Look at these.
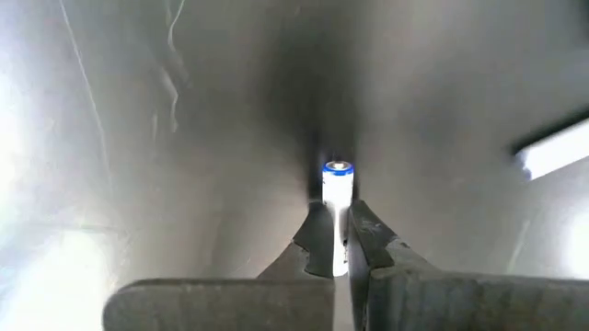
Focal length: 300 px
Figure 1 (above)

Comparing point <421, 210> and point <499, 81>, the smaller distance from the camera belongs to point <499, 81>.
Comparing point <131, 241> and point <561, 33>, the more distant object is point <131, 241>.
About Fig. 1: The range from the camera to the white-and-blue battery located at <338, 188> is 10cm.
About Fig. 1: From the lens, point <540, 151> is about 11cm away.
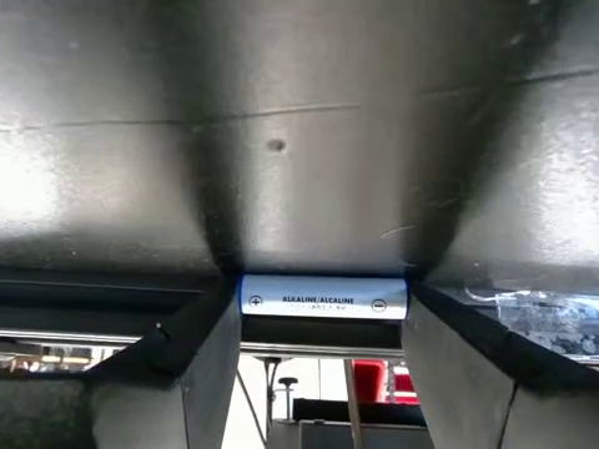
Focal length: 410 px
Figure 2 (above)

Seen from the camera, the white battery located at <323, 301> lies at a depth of 10cm.
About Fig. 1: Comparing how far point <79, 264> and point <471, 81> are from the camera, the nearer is point <471, 81>.
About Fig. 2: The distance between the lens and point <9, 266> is 11cm.
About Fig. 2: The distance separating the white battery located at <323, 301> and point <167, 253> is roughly 4cm.
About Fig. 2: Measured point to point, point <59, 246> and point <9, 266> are 3cm apart.
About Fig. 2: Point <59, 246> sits 9cm from the camera.
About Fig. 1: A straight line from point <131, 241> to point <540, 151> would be 16cm long.
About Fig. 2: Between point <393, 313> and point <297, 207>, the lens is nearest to point <297, 207>.
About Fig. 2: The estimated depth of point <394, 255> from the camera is 9cm.
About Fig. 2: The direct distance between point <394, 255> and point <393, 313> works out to 2cm.
